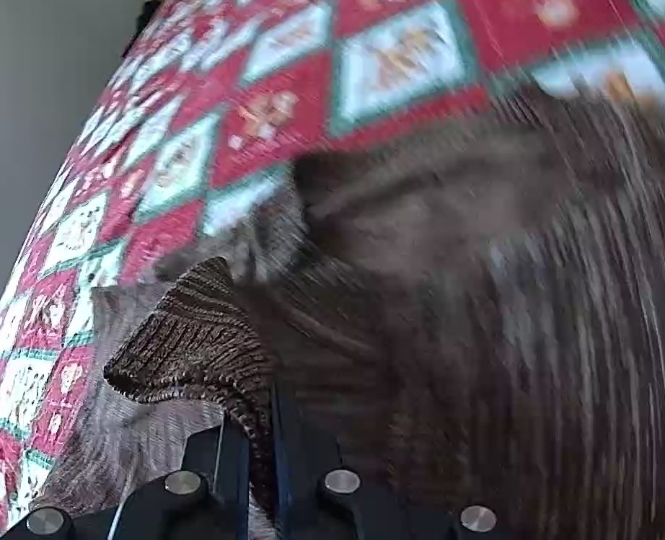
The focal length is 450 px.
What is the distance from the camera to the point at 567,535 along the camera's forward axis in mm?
88

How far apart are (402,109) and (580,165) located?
0.102 metres

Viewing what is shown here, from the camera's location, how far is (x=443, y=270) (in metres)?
0.153

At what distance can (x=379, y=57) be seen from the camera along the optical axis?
0.792ft

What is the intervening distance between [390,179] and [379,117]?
52 millimetres

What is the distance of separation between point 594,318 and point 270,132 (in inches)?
8.50

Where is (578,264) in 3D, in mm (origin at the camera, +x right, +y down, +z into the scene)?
(78, -2, 123)

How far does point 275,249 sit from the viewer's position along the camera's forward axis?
198 millimetres

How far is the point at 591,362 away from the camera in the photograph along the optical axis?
108 millimetres

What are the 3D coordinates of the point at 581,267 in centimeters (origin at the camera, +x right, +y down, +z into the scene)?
(7.8, -0.1, 12.2)

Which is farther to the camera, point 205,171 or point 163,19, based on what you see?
point 163,19

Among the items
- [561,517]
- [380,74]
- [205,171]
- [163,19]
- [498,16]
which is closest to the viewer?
[561,517]

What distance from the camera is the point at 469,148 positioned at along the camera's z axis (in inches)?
6.58

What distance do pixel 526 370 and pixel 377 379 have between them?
2.06 inches

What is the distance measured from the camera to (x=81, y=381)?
0.918ft

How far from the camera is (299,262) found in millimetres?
186

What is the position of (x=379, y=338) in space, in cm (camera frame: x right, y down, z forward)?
(1.7, 2.4, 15.9)

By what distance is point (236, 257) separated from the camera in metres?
0.213

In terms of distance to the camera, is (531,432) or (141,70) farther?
(141,70)

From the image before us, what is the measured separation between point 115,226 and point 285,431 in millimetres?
329

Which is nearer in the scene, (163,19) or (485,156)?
(485,156)

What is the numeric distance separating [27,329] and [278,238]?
15.12 inches

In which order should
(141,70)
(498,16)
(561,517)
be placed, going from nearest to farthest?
(561,517) < (498,16) < (141,70)
